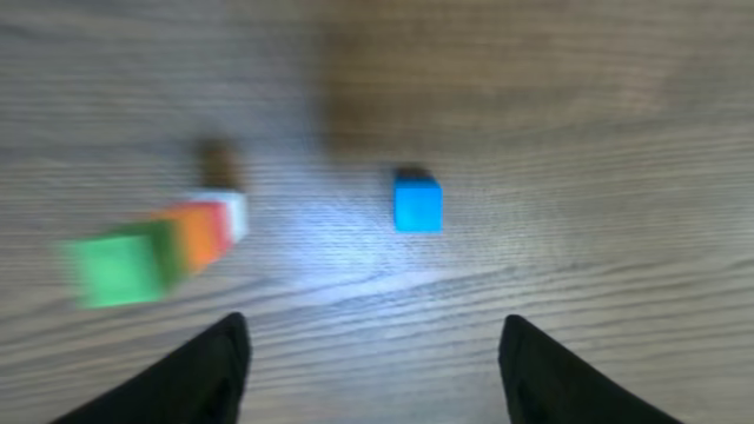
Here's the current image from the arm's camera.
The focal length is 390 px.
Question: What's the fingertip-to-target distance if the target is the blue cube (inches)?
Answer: About 5.5in.

